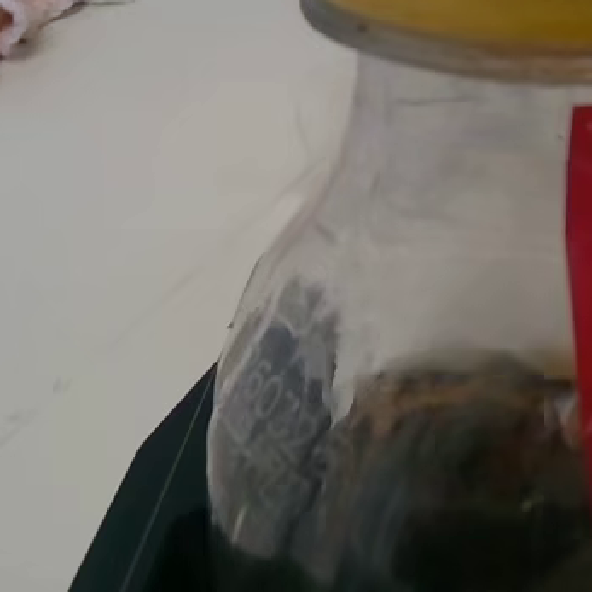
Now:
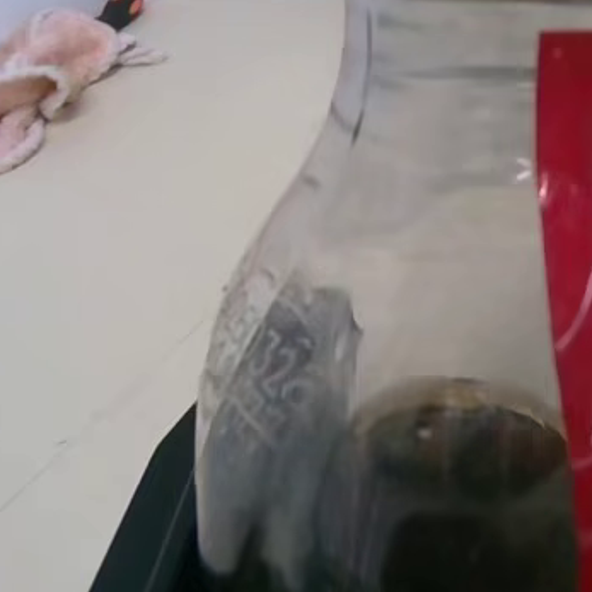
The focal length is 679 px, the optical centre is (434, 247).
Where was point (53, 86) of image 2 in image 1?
[9, 18]
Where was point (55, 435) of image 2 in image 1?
[11, 406]
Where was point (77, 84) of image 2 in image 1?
[36, 20]
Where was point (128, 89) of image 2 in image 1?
[93, 29]
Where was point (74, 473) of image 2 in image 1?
[33, 449]
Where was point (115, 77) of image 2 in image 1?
[78, 15]
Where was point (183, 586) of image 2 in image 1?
on the gripper
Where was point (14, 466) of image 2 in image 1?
out of view
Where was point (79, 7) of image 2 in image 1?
out of view
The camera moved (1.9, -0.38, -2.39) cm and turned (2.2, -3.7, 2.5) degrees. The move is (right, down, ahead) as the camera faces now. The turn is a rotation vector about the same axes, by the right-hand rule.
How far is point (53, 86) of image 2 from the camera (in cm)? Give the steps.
Same point in image 1: (9, 18)
Lens distortion: too large to triangulate
Depth ~ 45.1 cm
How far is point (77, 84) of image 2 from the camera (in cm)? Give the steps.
Same point in image 1: (36, 20)
Lens distortion: too large to triangulate
Depth ~ 48.8 cm
